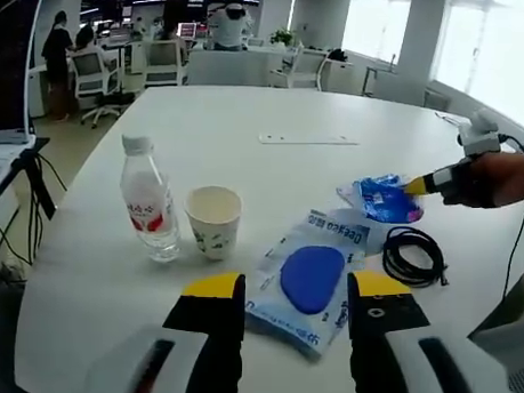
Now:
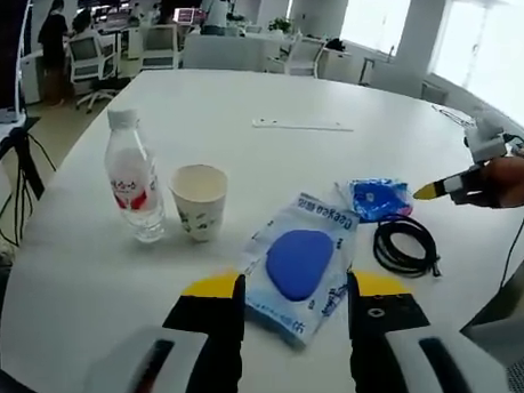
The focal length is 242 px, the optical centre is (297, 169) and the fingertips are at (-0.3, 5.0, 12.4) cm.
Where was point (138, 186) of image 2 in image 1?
[155, 210]
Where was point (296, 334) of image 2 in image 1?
[311, 345]
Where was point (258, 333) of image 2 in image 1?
[275, 345]
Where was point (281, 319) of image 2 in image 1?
[297, 331]
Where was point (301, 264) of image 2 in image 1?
[314, 279]
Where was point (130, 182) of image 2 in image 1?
[147, 206]
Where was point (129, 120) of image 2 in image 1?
[144, 147]
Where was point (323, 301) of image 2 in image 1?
[336, 313]
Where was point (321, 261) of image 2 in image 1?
[333, 275]
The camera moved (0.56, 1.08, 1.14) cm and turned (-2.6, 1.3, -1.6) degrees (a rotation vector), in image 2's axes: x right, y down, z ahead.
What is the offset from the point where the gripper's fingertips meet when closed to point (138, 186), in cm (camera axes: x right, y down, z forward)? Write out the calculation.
In image 1: (155, 210)
Lens distortion: too large to triangulate
Depth by eye ≈ 20.6 cm
Right of the camera ≈ -16.0 cm
Down from the camera ≈ 1.7 cm
Offset = (right, down, depth) − fingertips = (-16.0, 1.7, 20.6) − (-0.3, 5.0, 12.4) = (-15.7, -3.3, 8.2) cm
Would the fingertips close on that exact spot? no
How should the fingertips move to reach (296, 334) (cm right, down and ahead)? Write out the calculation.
In image 1: (311, 345)
Lens distortion: too large to triangulate
Depth by eye ≈ 19.5 cm
Right of the camera ≈ -0.1 cm
Down from the camera ≈ 15.9 cm
Offset = (right, down, depth) − fingertips = (-0.1, 15.9, 19.5) − (-0.3, 5.0, 12.4) = (0.2, 10.9, 7.1) cm
Would the fingertips close on that exact spot? no
